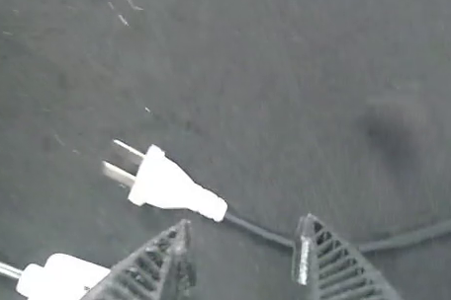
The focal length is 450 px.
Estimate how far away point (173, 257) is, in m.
0.115
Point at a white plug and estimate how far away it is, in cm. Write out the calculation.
Pixel: (162, 186)
Endpoints: (149, 203), (179, 165)
Apparent size = sqrt((179 - 149)^2 + (203 - 165)^2) = 48 px
Actual size: about 2.1 cm
Depth = focal length * actual size / apparent size = 450 * 2.1 / 48 = 19.7 cm
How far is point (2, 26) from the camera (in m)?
0.202
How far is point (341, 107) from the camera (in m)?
0.220
